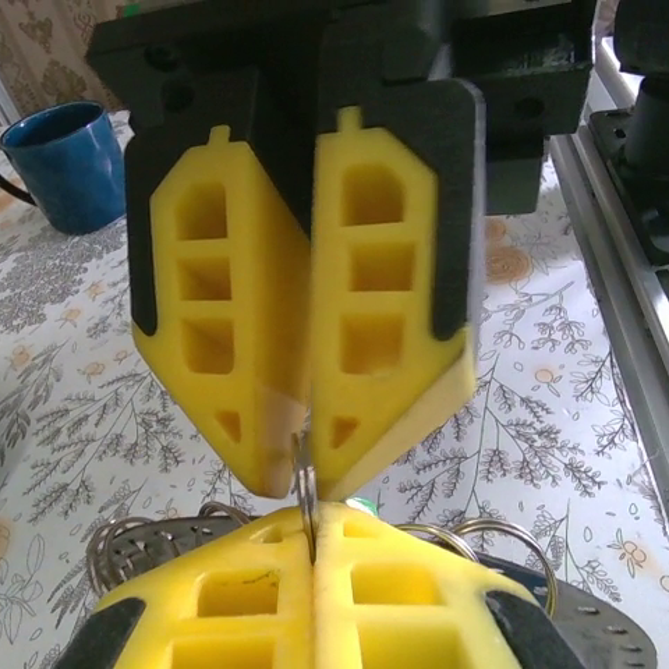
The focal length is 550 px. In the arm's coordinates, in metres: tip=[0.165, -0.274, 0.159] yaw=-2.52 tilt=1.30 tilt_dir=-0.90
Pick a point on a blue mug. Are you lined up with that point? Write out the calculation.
Blue mug: pixel (66, 154)
Where the gripper would land if it went straight down: (314, 534)
Offset right in the picture ≈ -0.201 m
Offset up in the picture ≈ 0.365 m
Picture right, in the arm's axes = (cos(yaw), sin(yaw)) = (cos(-2.52), sin(-2.52)) = (-0.813, -0.582)
Picture up, in the arm's axes = (-sin(yaw), cos(yaw)) = (0.582, -0.813)
Move = offset right × picture right + offset up × picture up = -0.201 × (-0.813, -0.582) + 0.365 × (0.582, -0.813) = (0.376, -0.180) m
Target = tip + move = (0.165, -0.274) + (0.376, -0.180) = (0.541, -0.454) m
Length of the move = √(0.376² + (-0.180)²) = 0.417 m
Lined up (within 0.02 m)? 0.417 ≥ 0.02, so no
